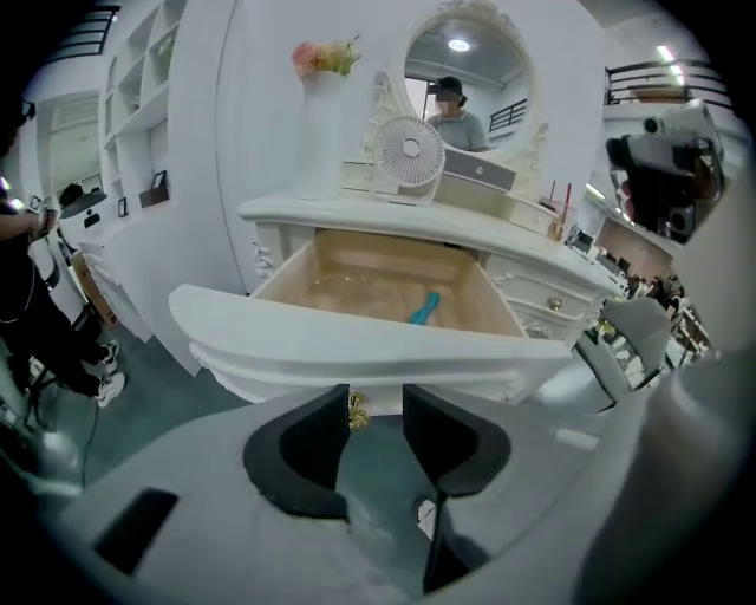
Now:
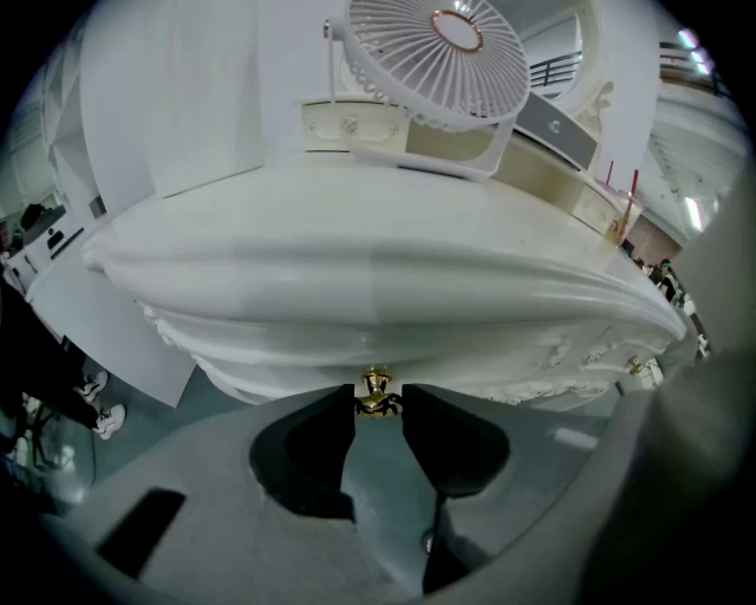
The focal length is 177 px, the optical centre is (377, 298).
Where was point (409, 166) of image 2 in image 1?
[393, 201]
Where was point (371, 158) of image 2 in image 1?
[380, 198]
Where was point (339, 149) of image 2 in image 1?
[363, 189]
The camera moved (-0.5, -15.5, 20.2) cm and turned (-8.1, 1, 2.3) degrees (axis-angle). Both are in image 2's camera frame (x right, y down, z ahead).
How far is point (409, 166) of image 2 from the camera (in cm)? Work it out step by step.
Match in image 1: (393, 201)
Lens distortion: too large to triangulate
Estimated depth ≈ 10.8 cm
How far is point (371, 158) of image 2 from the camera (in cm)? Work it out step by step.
Match in image 1: (380, 198)
Lens distortion: too large to triangulate
Estimated depth ≈ 10.5 cm
